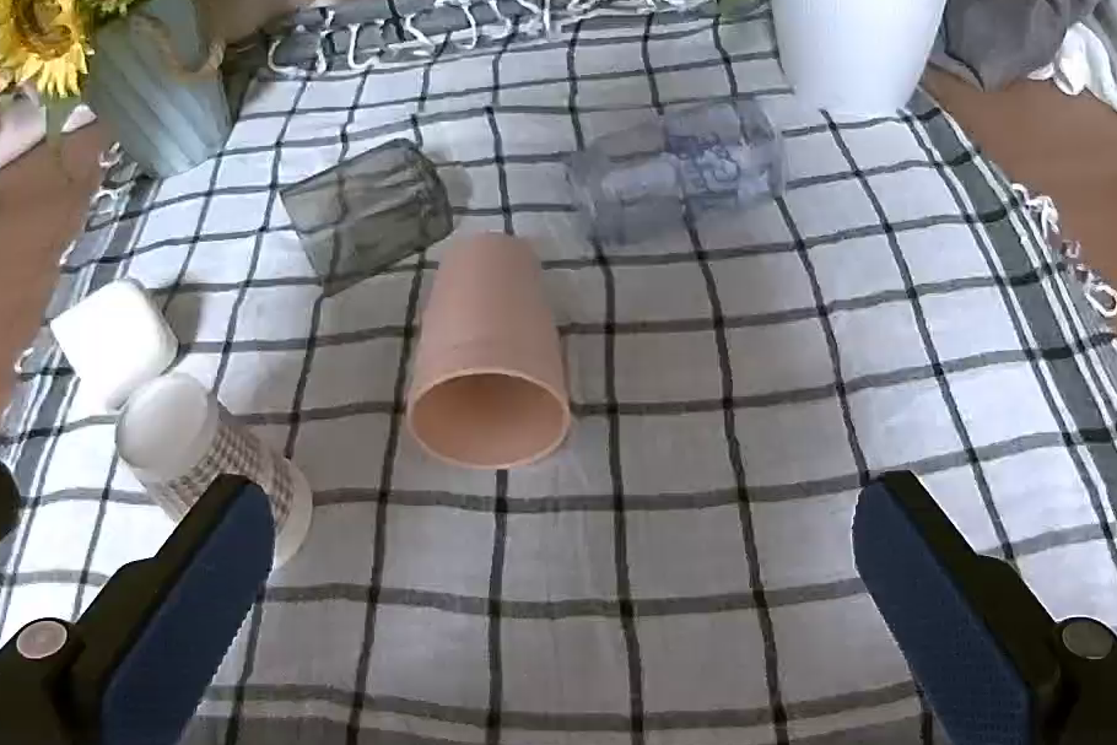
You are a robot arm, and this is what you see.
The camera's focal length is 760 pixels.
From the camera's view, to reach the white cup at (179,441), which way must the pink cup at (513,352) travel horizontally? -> left
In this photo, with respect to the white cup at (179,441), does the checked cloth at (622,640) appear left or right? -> right
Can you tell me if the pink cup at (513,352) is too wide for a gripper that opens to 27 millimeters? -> yes
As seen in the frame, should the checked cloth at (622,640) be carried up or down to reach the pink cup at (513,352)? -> up
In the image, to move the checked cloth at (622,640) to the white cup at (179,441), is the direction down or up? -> up
